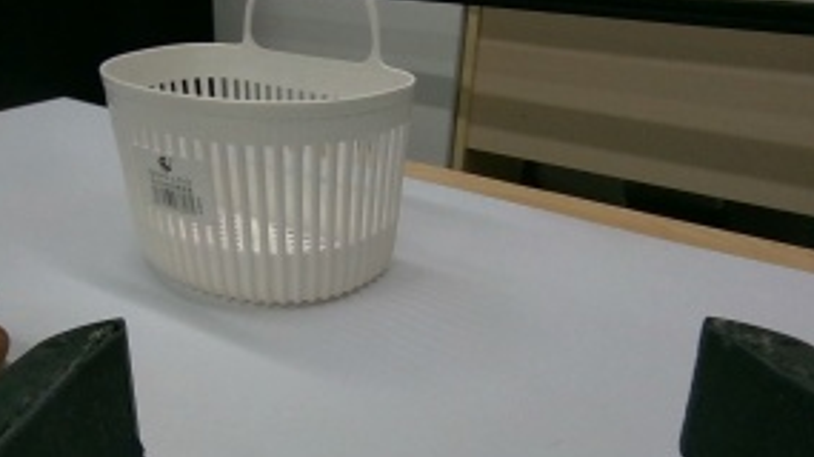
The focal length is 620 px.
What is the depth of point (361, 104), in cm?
26.1
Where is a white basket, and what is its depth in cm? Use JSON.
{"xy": [261, 132], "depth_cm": 25.5}
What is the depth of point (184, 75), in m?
0.363
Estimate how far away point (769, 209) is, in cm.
131.3
